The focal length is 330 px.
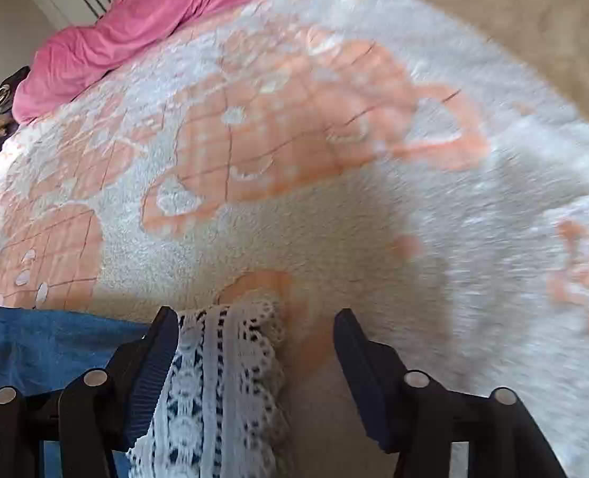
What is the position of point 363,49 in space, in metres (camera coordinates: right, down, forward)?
(0.063, -0.160, 0.239)

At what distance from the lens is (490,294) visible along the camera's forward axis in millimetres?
117

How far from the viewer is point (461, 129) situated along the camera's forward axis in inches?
6.67

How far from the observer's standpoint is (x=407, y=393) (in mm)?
72

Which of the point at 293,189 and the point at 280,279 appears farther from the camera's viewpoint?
the point at 293,189

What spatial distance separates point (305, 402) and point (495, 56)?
0.278 meters

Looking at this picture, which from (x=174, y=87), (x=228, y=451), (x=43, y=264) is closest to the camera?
(x=228, y=451)

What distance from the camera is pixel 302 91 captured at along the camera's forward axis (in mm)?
242

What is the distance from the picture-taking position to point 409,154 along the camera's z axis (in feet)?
0.571

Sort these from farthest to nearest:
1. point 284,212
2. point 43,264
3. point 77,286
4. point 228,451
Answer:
point 43,264 > point 77,286 > point 284,212 > point 228,451

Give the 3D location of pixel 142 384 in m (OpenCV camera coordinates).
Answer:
(-0.040, 0.040, 0.074)

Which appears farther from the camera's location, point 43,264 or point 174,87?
point 174,87

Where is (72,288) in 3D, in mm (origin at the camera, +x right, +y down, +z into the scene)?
(-183, 43, 221)

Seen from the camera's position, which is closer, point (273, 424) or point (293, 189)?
point (273, 424)

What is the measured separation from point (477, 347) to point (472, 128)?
0.128 meters

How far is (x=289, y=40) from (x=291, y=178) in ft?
0.710

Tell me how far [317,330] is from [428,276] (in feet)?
0.177

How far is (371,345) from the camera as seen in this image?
0.303 ft

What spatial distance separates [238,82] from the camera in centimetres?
29.5

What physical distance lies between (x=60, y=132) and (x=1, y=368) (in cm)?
48.8

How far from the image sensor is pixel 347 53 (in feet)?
0.813

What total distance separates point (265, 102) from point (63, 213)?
0.834 feet

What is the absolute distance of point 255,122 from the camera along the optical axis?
24.2 centimetres
